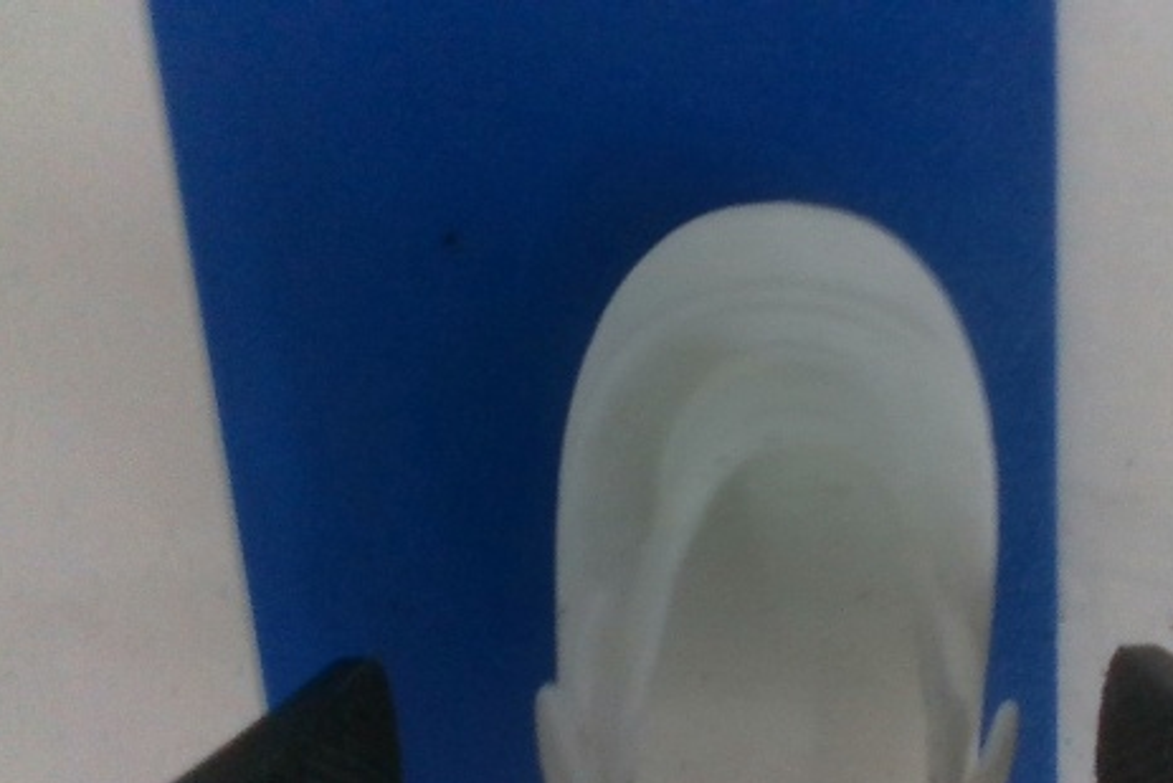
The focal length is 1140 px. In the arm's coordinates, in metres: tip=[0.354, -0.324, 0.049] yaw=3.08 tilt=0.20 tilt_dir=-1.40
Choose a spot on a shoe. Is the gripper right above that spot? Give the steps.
Shoe: at (768, 584)
Going straight down, the gripper lands at: (756, 694)
Gap right in the picture ≈ 0.002 m
Gap up in the picture ≈ 0.013 m
Picture right, in the arm's axes = (cos(yaw), sin(yaw)) = (cos(3.08), sin(3.08)) = (-0.998, 0.062)
Picture up, in the arm's axes = (-sin(yaw), cos(yaw)) = (-0.062, -0.998)
Move = gap right × picture right + gap up × picture up = 0.002 × (-0.998, 0.062) + 0.013 × (-0.062, -0.998) = (-0.003, -0.013) m
Goal = tip + move = (0.354, -0.324) + (-0.003, -0.013) = (0.351, -0.337) m
Distance to move = √((-0.003)² + (-0.013)²) = 0.013 m
Lined up (within 0.02 m)? 0.013 < 0.02, so yes
